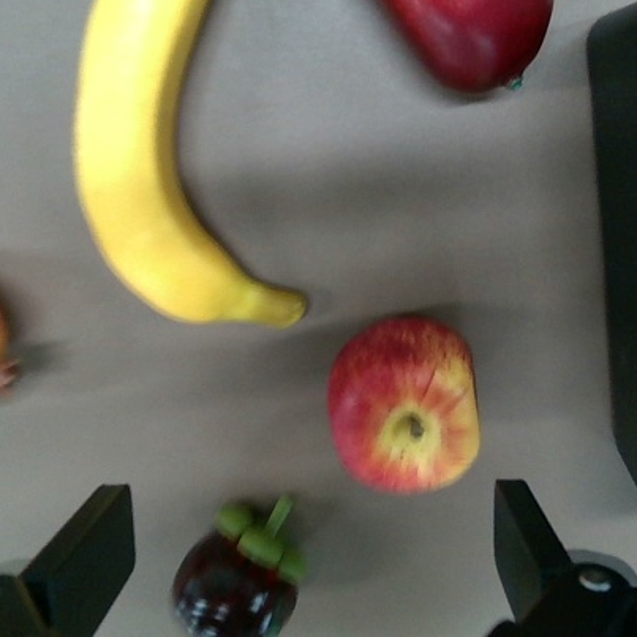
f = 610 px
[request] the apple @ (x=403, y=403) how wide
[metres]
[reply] around 0.059 m
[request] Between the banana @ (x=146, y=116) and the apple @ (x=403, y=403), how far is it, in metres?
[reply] around 0.149 m
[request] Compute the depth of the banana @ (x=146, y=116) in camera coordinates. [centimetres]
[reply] around 23.3 cm
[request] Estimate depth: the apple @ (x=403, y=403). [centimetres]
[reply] around 24.2 cm
